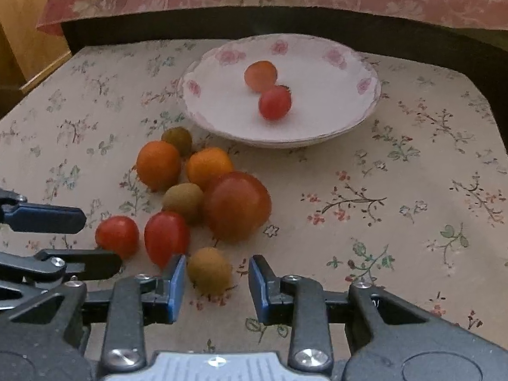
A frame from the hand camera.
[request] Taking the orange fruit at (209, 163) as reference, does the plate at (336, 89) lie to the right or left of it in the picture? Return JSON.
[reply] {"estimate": "right"}
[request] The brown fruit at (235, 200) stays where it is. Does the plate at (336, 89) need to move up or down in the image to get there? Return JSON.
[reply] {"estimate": "down"}
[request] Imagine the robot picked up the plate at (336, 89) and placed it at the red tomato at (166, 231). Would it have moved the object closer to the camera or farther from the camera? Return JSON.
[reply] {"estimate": "closer"}
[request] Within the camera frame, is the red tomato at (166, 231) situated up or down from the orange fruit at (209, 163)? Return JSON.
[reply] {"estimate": "down"}
